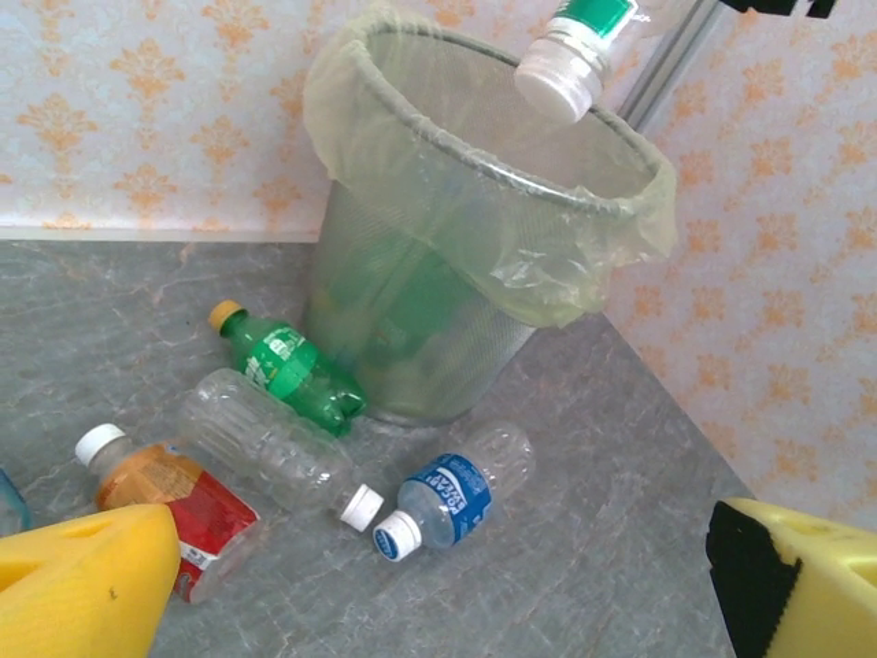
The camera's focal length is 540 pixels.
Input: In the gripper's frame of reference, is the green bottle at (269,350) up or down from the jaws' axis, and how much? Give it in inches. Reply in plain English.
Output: The up/down move of the end effector in its own frame that lines it up with the green bottle at (269,350) is 5.5 inches down.
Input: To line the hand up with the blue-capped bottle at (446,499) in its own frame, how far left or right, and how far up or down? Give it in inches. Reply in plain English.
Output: The in-plane displacement from the gripper axis to the blue-capped bottle at (446,499) amounts to 0.2 inches right and 8.6 inches down.
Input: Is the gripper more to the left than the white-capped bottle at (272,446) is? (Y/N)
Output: N
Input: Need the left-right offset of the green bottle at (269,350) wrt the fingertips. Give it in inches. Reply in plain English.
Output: Relative to the jaws, the side-to-side position of the green bottle at (269,350) is 5.6 inches left.
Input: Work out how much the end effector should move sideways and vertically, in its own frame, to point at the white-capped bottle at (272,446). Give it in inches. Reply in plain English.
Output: Aligning the claw with the white-capped bottle at (272,446) in the gripper's own frame takes 4.8 inches left and 6.9 inches down.
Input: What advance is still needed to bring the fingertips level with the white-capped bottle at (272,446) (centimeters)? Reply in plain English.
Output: Counting only the direction the gripper points, the white-capped bottle at (272,446) is ahead of the jaw tips by 24.5 centimeters.
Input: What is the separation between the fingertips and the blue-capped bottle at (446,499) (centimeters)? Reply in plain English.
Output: The distance from the fingertips to the blue-capped bottle at (446,499) is 32.5 centimeters.
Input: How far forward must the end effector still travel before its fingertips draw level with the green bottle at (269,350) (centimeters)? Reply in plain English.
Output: In the pointing direction, the distance still to close between the jaws and the green bottle at (269,350) is 32.7 centimeters.
